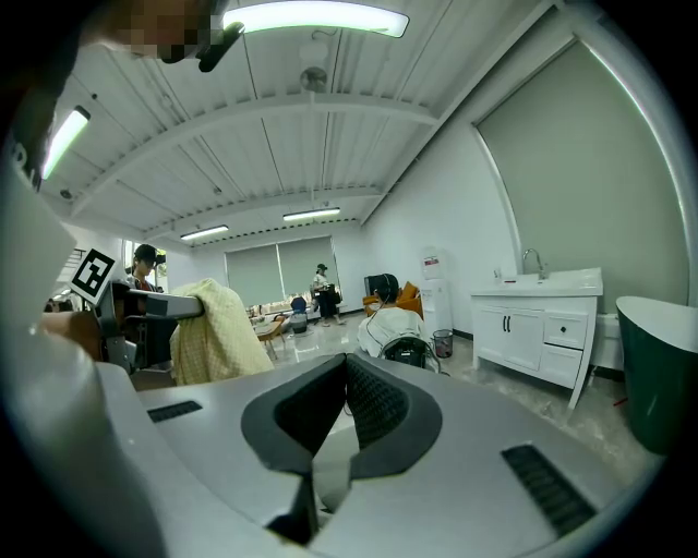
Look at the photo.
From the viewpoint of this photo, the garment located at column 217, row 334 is 0.172 meters away.
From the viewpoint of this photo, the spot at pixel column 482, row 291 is 1.119 meters away.
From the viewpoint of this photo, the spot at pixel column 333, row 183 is 2.826 meters away.
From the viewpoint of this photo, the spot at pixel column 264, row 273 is 3.952 meters away.
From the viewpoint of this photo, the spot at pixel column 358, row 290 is 4.360 meters away.
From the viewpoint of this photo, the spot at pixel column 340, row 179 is 2.739 meters away.
